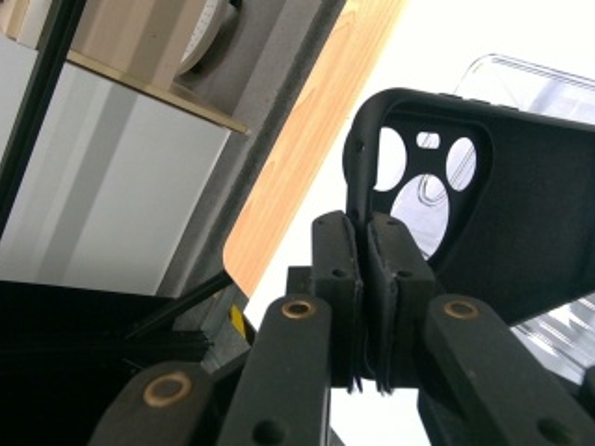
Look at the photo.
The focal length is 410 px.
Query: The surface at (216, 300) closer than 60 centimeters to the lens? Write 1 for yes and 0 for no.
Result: 0
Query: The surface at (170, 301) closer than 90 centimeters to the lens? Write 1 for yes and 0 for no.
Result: 0
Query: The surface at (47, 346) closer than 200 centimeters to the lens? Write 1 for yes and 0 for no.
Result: 1
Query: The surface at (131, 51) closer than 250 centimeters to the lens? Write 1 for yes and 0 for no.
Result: 1
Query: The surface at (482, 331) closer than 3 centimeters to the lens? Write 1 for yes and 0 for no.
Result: 0
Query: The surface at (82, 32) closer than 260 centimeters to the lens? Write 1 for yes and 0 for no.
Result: 1
